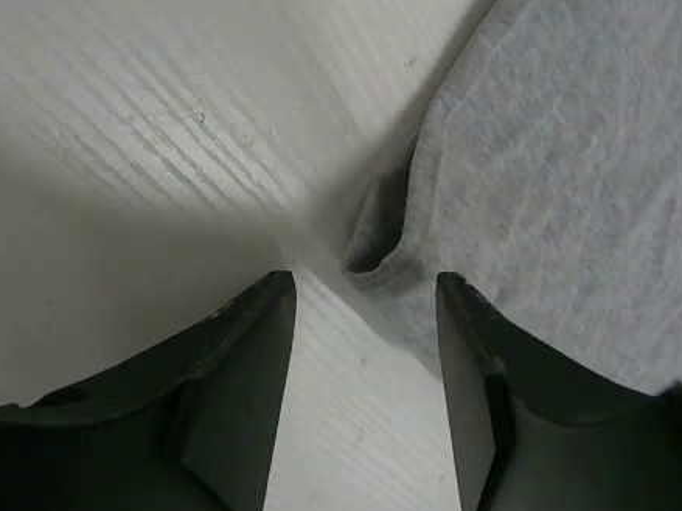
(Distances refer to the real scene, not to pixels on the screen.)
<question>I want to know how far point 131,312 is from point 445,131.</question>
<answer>10.0cm</answer>
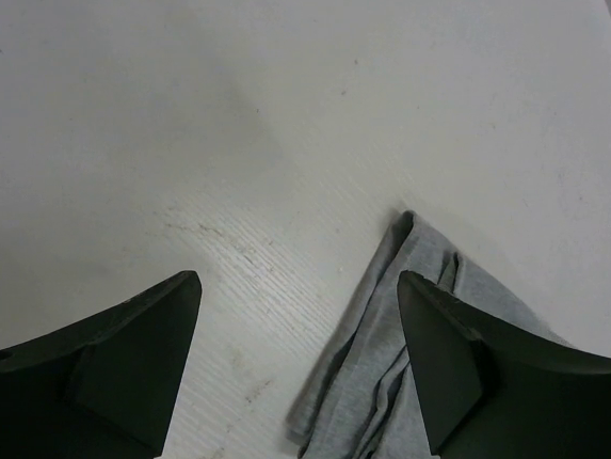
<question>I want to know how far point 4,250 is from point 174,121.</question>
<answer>9.4cm</answer>
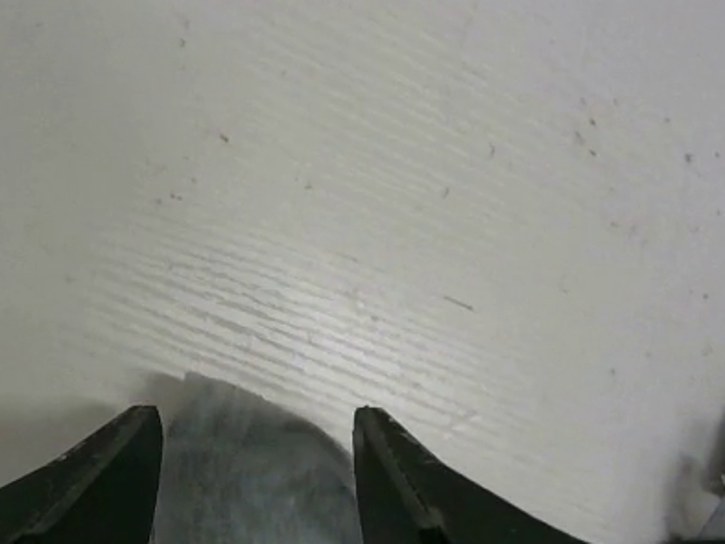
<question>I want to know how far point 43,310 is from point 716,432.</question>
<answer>21.0cm</answer>
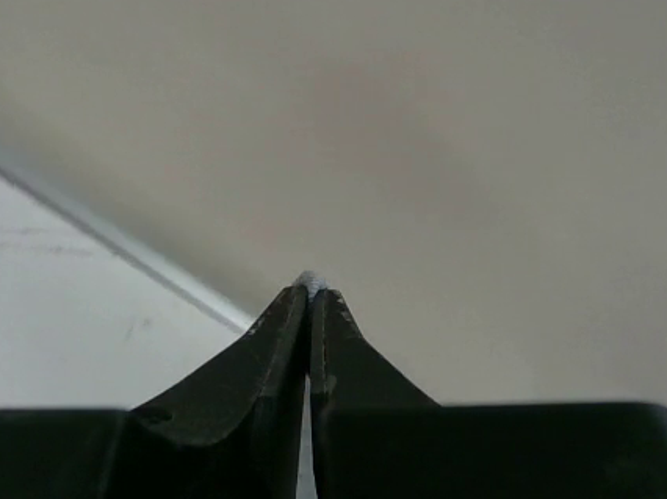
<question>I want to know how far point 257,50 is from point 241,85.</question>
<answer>3.4cm</answer>
